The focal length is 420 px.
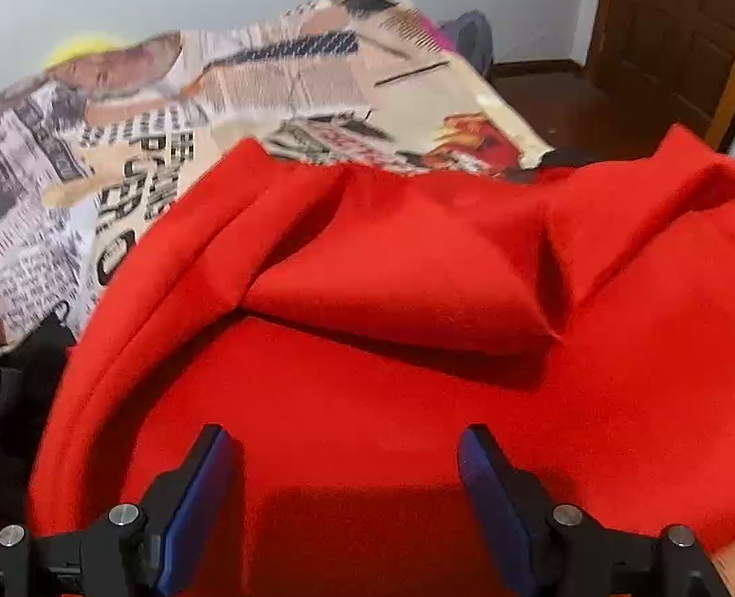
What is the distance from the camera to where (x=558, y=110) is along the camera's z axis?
146.5 centimetres

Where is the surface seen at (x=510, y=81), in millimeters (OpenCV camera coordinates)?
(640, -975, 1605)

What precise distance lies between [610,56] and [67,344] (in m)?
2.246

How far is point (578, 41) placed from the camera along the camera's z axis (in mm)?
1638

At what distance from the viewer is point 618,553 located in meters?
0.060

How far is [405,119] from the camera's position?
434mm

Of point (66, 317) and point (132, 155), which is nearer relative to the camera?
point (66, 317)

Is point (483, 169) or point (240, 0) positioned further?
point (240, 0)

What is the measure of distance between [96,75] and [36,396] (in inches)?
16.77

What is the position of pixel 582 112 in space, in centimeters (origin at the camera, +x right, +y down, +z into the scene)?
(91.9, -80.2, 148.3)

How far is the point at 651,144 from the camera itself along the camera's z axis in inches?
54.73

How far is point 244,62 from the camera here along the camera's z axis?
0.423m

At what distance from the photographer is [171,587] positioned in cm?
5.6

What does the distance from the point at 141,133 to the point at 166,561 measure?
43.1 centimetres

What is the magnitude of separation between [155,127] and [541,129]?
1383mm

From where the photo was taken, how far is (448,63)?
518mm

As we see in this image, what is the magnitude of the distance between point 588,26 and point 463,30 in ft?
3.334

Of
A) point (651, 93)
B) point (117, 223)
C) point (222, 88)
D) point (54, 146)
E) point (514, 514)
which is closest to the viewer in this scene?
point (514, 514)

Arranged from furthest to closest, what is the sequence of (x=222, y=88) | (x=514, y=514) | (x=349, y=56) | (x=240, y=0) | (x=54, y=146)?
(x=240, y=0), (x=349, y=56), (x=222, y=88), (x=54, y=146), (x=514, y=514)

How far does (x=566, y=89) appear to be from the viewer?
1613 millimetres

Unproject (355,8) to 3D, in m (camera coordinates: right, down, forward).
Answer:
(-0.011, -0.425, 0.502)

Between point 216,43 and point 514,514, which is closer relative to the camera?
point 514,514

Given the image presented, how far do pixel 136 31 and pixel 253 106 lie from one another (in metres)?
0.896
